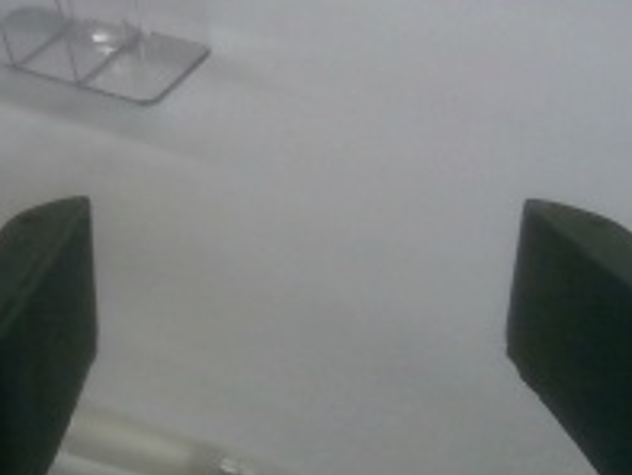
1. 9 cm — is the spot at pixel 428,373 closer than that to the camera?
no
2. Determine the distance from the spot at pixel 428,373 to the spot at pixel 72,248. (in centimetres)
roughly 15 cm
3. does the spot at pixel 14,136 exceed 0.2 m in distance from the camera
yes
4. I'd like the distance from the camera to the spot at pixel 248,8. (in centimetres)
roughly 38 cm
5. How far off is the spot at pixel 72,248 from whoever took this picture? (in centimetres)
roughly 8 cm
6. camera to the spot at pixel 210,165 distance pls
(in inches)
roughly 11 in
